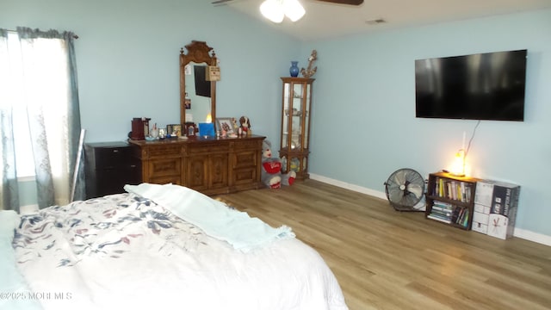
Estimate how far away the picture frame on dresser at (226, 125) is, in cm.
557.0
